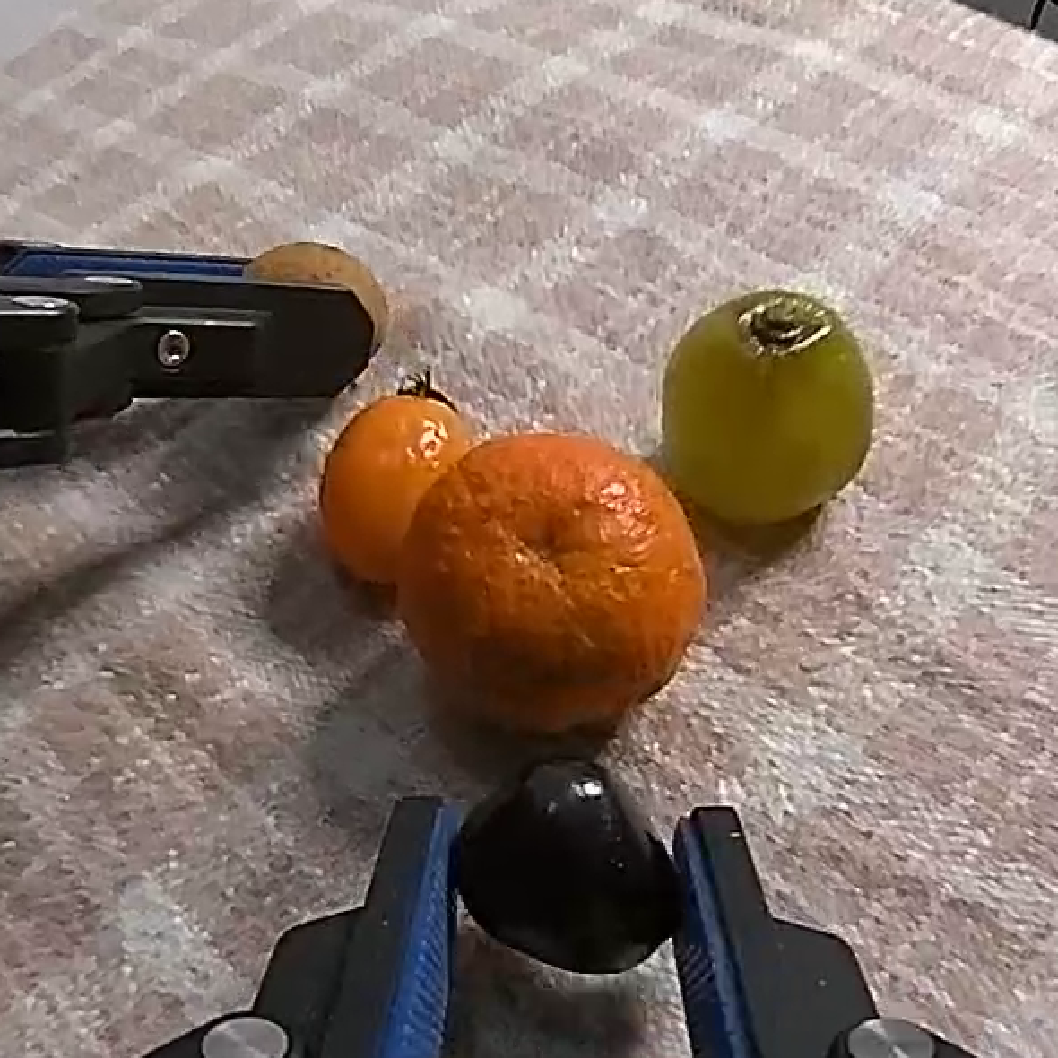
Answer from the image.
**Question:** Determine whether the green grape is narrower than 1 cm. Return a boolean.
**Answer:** False

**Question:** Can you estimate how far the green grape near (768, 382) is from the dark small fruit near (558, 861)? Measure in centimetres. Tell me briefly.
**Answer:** Approximately 7.3 cm.

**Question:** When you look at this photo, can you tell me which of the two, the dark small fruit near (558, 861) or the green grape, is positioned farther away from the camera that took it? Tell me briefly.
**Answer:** The green grape, by depth.

